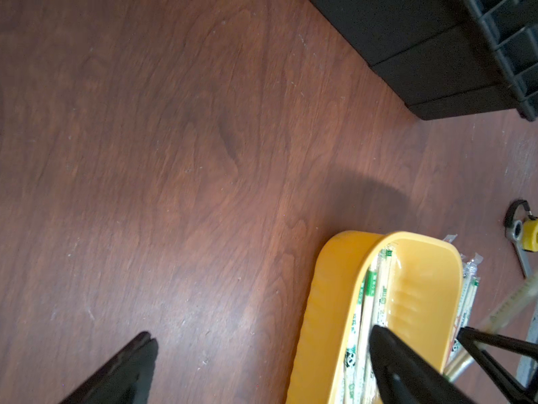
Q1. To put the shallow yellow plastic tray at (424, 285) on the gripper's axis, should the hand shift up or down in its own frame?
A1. Down.

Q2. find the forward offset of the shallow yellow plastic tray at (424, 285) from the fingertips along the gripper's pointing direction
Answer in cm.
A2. About 14.4 centimetres.

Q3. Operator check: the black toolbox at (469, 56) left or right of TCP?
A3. Right.

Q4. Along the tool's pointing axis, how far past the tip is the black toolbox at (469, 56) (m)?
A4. About 0.144 metres.

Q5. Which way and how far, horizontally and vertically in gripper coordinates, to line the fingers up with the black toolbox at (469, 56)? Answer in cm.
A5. 15.8 centimetres right and 10.5 centimetres up.

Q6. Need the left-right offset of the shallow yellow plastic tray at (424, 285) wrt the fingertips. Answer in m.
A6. 0.194 metres right.

